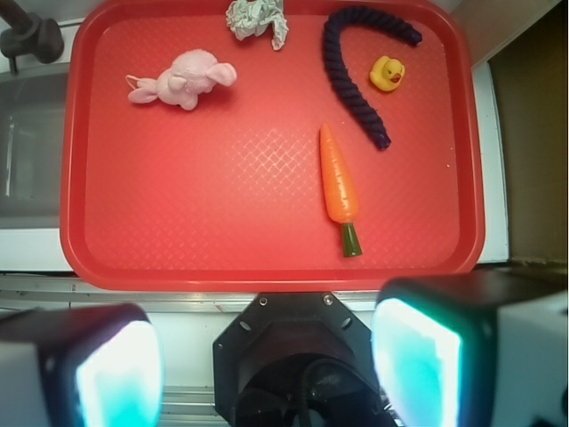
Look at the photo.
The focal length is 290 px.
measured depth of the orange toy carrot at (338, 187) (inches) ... 10.6
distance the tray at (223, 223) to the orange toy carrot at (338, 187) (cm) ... 11.4
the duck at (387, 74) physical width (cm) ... 3.2
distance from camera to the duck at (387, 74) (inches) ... 11.0
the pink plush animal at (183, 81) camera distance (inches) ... 10.1
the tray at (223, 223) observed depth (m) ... 0.286
